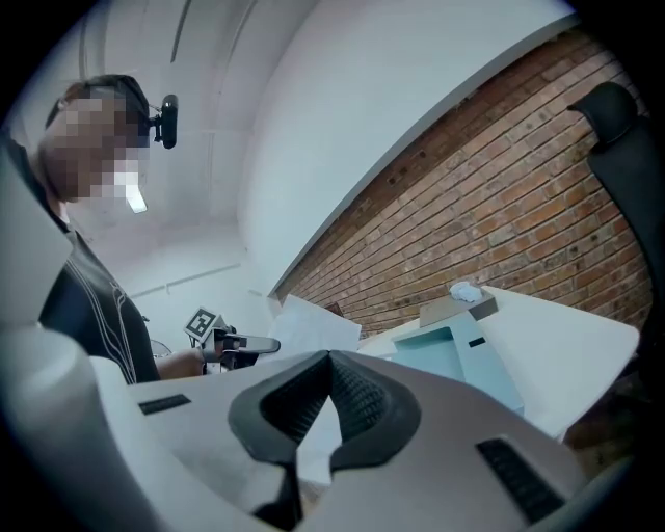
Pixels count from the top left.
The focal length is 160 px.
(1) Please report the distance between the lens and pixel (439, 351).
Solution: Approximately 0.329 metres.
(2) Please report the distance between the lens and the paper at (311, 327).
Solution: Approximately 0.308 metres.
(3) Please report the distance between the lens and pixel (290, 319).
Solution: Approximately 0.317 metres.
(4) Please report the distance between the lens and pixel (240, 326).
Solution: Approximately 1.992 metres.
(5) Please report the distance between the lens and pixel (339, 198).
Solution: Approximately 0.796 metres.
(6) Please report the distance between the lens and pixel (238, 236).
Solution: Approximately 2.511 metres.
